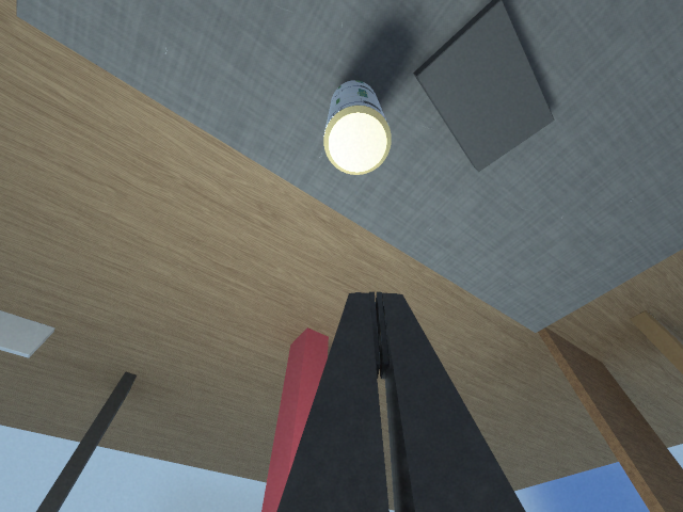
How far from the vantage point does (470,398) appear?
96.07 inches

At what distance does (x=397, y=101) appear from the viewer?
33.3 cm

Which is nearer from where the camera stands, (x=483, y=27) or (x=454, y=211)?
(x=483, y=27)

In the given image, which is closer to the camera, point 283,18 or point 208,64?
point 283,18

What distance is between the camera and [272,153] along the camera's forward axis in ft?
1.213

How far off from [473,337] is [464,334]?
0.072 meters

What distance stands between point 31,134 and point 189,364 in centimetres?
162.6

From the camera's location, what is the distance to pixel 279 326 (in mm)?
1914

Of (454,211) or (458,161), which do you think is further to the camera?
(454,211)

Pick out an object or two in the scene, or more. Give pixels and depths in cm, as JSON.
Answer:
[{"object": "can", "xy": [356, 129], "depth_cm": 22.4}, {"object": "box", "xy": [486, 88], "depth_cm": 30.3}]

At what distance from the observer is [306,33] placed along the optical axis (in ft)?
0.973

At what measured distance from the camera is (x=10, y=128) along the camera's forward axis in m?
1.184

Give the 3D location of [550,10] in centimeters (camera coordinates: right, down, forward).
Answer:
(19.8, -23.4, 28.3)

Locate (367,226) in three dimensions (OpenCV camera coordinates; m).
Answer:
(0.038, -0.043, 0.434)

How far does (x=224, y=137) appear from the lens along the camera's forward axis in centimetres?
35.9

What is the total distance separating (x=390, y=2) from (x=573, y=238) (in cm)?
40.0

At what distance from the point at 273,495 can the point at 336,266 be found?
107.1 centimetres

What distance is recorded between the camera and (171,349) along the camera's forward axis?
81.81 inches
